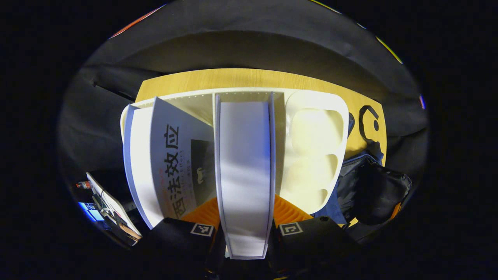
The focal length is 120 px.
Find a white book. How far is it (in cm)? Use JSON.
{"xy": [245, 155], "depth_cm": 8.7}
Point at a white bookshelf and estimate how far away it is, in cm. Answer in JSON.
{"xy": [315, 155], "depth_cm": 13.2}
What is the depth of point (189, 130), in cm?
12.4
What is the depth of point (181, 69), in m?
0.282
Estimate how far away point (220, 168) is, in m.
0.086
